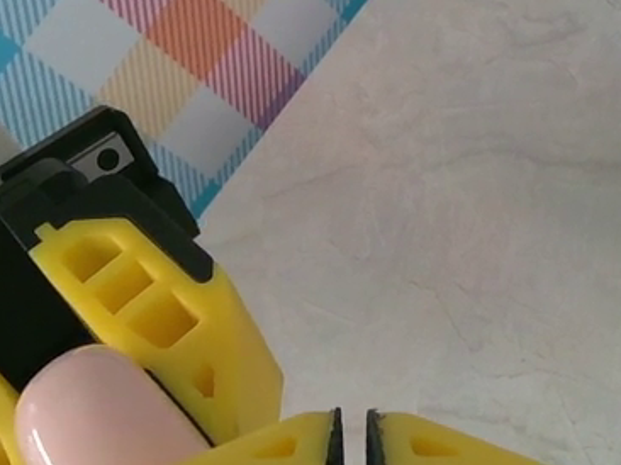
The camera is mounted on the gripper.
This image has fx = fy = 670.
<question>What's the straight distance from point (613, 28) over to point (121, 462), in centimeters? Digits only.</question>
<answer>49.0</answer>
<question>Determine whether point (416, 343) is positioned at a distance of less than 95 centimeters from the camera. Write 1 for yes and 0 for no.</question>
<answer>1</answer>
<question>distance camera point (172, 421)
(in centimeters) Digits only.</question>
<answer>10.6</answer>
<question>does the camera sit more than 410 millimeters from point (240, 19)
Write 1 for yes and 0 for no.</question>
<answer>1</answer>
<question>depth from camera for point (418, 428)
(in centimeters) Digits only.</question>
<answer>8.3</answer>
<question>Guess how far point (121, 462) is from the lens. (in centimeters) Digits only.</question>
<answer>9.9</answer>
